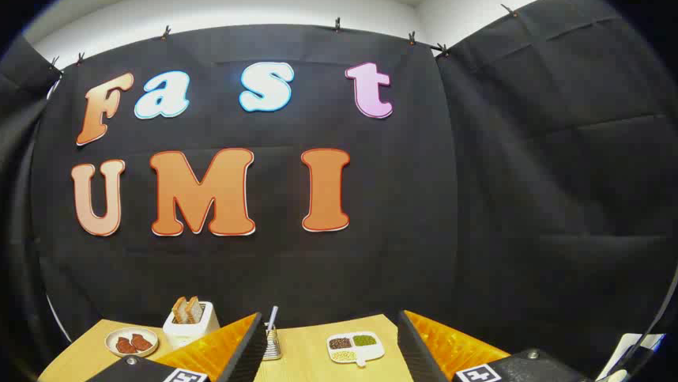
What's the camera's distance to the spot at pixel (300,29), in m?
I'd say 0.921 meters.
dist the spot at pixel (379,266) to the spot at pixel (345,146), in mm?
~492 millimeters
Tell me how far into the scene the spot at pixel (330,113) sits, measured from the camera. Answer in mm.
It's roughly 892 millimeters from the lens.
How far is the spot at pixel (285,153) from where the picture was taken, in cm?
I'd say 82.3 centimeters.
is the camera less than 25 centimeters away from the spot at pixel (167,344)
no
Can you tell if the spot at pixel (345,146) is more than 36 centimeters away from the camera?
yes
